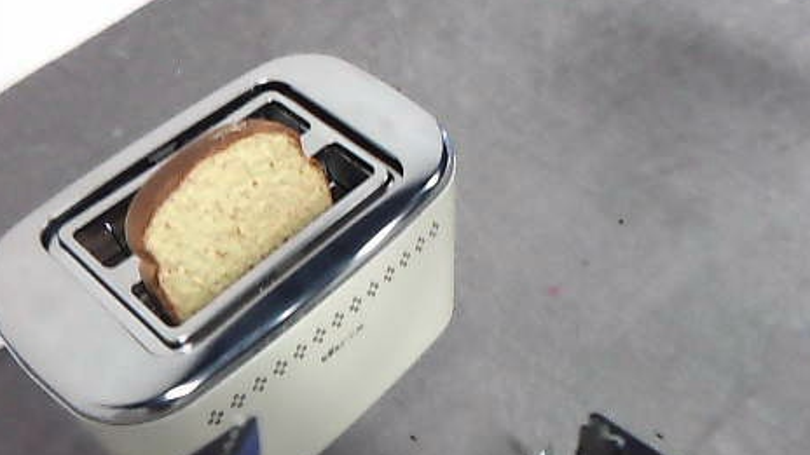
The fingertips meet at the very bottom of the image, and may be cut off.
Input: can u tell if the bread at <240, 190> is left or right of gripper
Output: left
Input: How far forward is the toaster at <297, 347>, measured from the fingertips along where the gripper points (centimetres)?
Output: about 25.4 cm
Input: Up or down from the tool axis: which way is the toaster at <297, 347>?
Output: down
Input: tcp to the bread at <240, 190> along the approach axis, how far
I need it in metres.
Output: about 0.268 m
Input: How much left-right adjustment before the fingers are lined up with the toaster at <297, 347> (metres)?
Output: 0.064 m to the left
